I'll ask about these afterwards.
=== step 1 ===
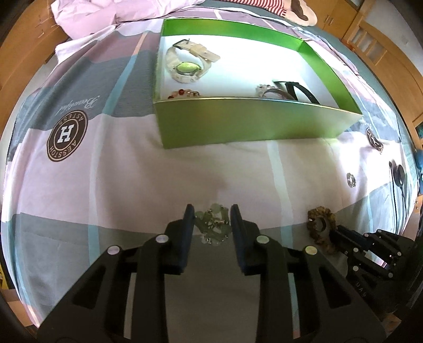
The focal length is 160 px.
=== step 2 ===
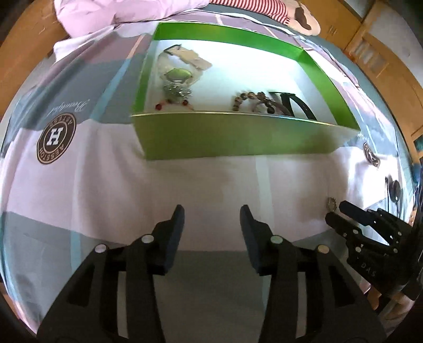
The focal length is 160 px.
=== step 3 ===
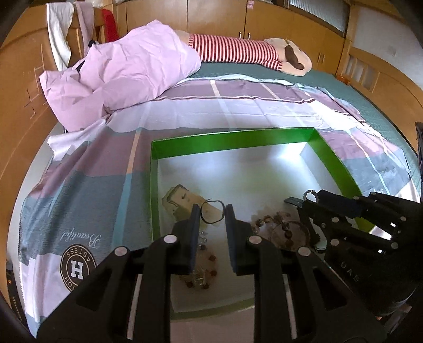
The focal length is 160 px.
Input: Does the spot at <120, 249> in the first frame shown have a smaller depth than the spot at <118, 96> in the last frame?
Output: Yes.
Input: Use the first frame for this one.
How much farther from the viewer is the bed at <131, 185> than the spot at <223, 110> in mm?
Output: 25
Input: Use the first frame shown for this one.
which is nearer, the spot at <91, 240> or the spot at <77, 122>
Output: spot at <91, 240>
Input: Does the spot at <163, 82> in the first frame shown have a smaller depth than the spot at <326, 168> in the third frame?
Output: Yes.
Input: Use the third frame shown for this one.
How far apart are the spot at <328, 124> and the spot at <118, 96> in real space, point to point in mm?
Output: 600
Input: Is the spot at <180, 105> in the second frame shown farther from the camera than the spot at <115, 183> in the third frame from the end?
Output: Yes.
